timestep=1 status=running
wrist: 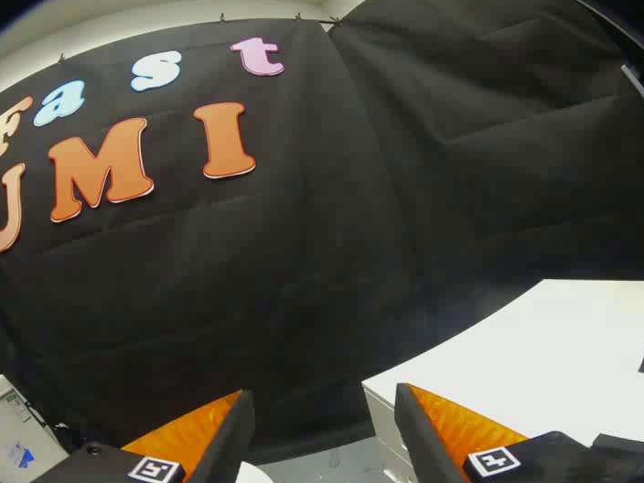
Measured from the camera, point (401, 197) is 1110 mm away.
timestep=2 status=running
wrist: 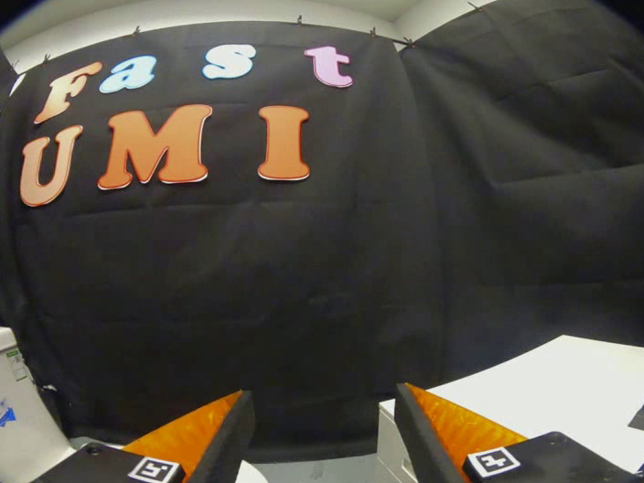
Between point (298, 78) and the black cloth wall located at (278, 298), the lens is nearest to the black cloth wall located at (278, 298).
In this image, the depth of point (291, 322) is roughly 961 mm.
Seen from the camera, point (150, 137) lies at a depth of 876 mm.
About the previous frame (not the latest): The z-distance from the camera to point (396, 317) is 1042 mm.
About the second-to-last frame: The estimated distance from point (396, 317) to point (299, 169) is 716 mm.
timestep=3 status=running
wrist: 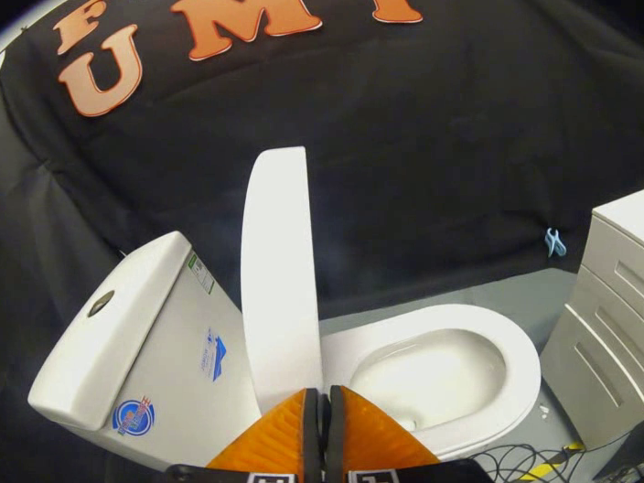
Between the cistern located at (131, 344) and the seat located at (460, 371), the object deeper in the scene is the seat.
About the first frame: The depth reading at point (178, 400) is 799 mm.
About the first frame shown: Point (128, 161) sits 830 mm from the camera.
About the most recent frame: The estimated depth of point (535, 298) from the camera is 1029 mm.
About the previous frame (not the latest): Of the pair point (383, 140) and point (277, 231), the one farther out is point (383, 140).
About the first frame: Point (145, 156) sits 859 mm from the camera.
